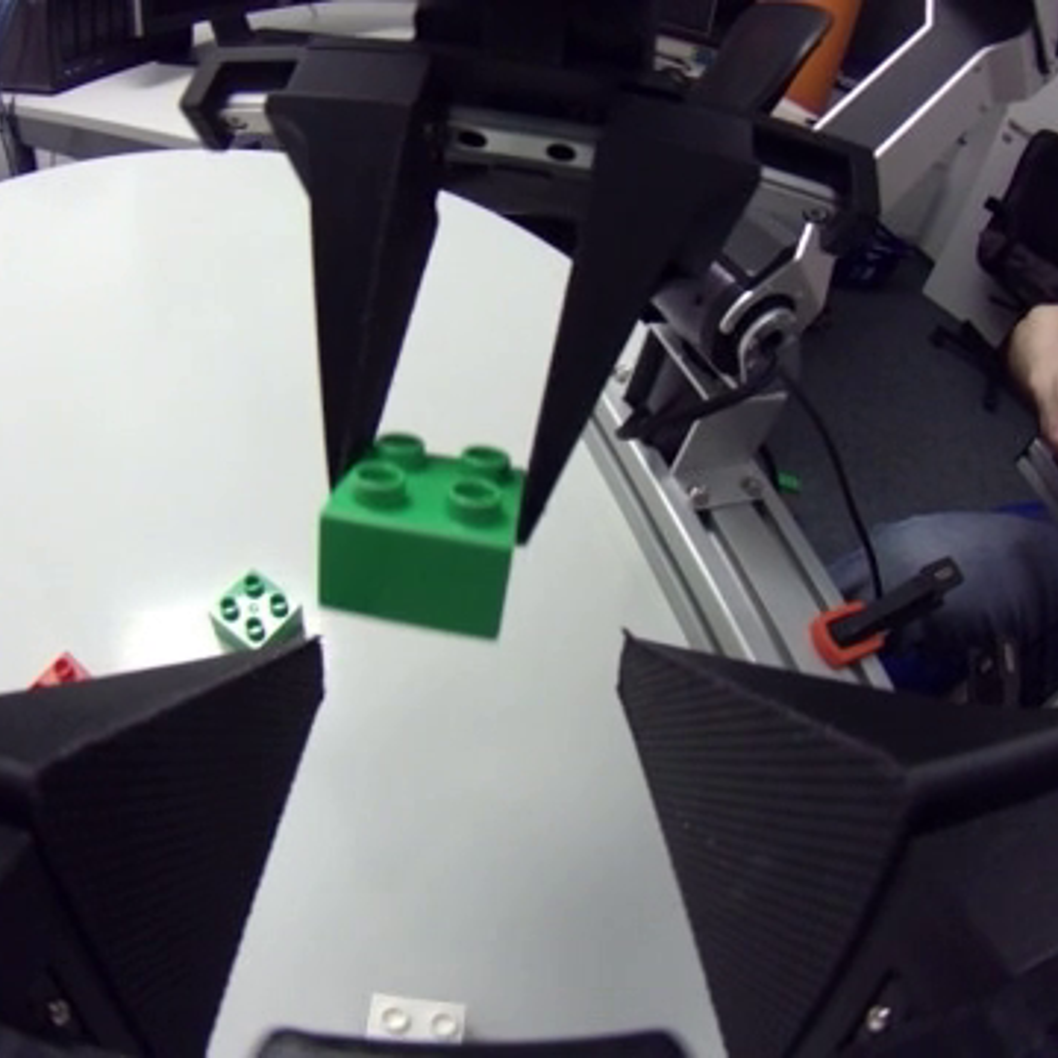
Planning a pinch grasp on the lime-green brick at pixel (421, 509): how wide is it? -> Approx. 1.3 in.
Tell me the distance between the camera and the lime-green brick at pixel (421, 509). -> Approx. 4.5 in.
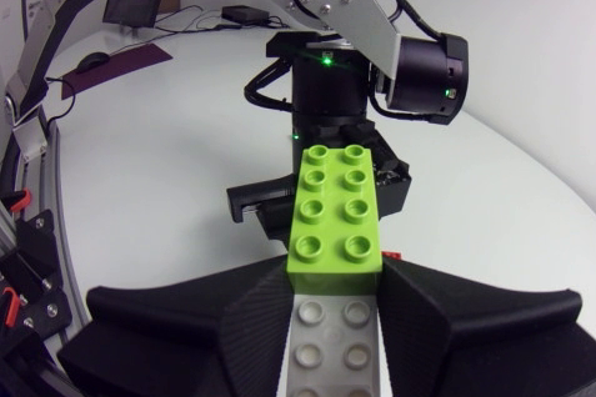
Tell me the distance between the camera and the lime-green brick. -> Approx. 3.7 in.
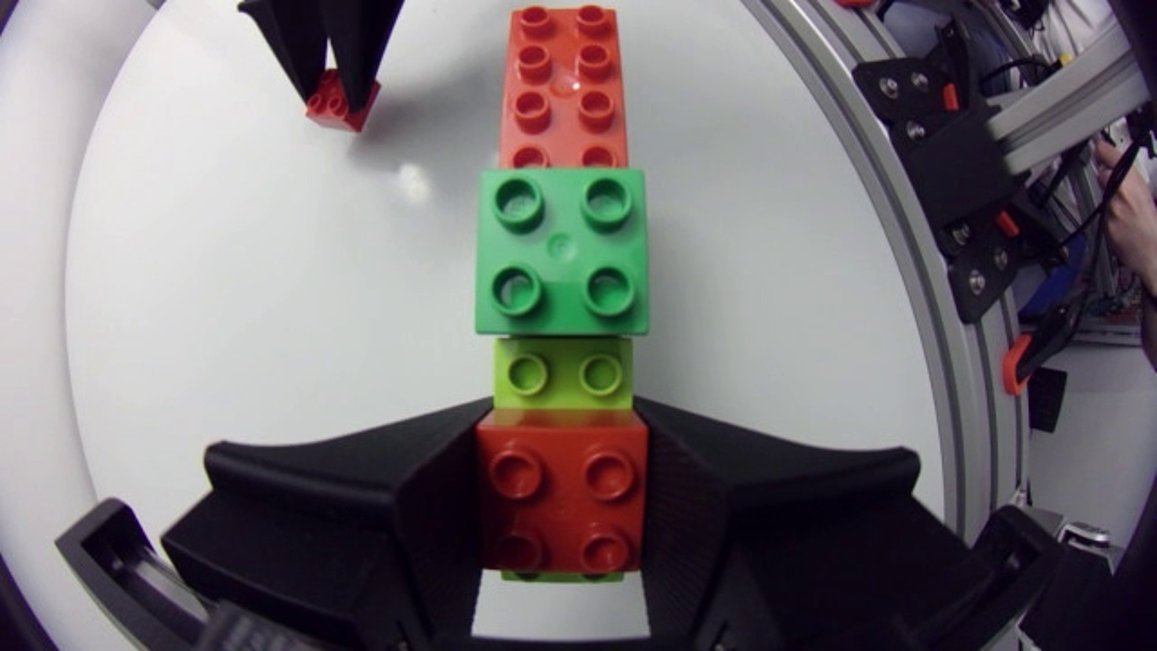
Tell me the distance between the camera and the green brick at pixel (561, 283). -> Approx. 3.0 in.
